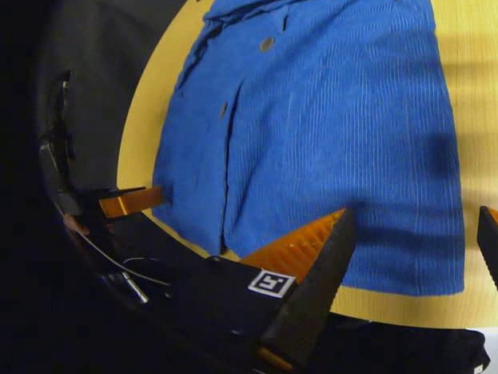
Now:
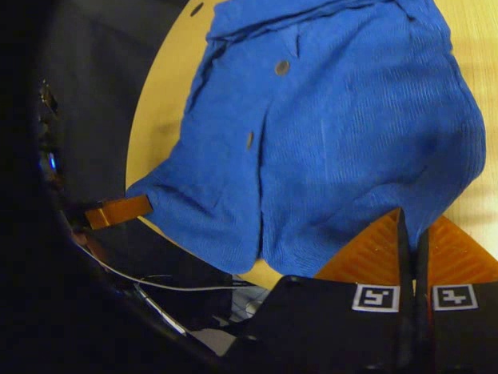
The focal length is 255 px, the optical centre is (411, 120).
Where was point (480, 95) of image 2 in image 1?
[464, 78]
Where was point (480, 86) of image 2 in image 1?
[466, 68]
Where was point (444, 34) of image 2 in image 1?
[427, 12]
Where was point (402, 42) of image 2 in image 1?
[384, 19]
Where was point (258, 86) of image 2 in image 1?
[242, 64]
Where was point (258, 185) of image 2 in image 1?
[225, 158]
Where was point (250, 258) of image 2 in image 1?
[212, 234]
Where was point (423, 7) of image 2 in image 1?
out of view
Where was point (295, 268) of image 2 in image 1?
[249, 248]
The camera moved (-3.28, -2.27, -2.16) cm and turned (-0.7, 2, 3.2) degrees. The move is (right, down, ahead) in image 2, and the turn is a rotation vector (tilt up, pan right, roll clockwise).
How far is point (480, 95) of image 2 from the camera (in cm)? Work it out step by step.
Match in image 1: (464, 78)
Lens distortion: too large to triangulate
Estimated depth ≈ 23.2 cm
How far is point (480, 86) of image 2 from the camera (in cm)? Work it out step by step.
Match in image 1: (466, 68)
Lens distortion: too large to triangulate
Estimated depth ≈ 23.6 cm
